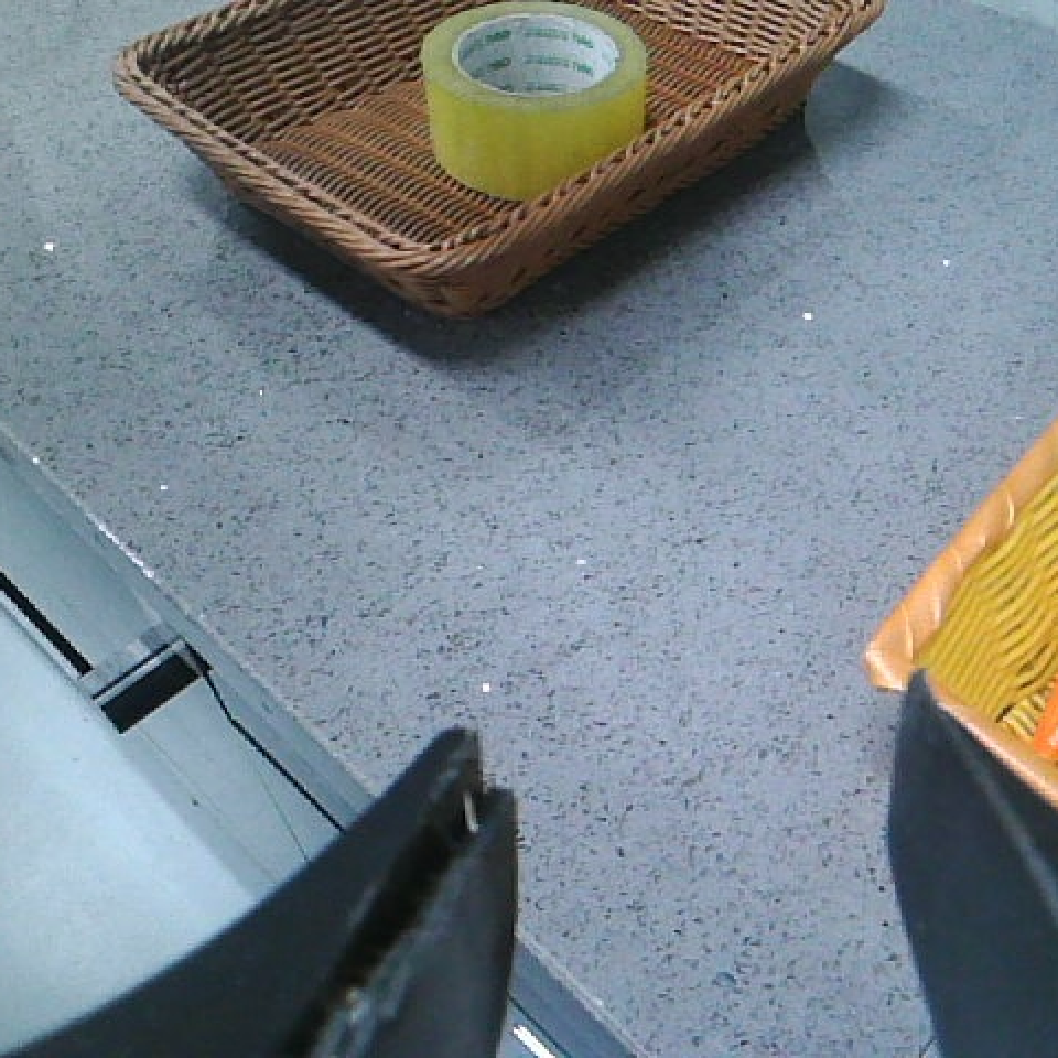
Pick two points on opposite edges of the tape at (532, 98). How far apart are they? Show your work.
Actual size ≈ 10.4 cm
Edges: (426, 100), (644, 100)
Apparent size = 644 − 426 = 218 px
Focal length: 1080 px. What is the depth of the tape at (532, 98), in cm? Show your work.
Distance from the camera = focal length × actual size / apparent size = 1080 × 10.4 / 218 = 51.5 cm
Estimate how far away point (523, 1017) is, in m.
0.34
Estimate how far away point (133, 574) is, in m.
0.41
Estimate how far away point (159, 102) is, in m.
0.49
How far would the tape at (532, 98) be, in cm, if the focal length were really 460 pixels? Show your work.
Distance from the camera = focal length × actual size / apparent size = 460 × 10.4 / 218 = 21.9 cm
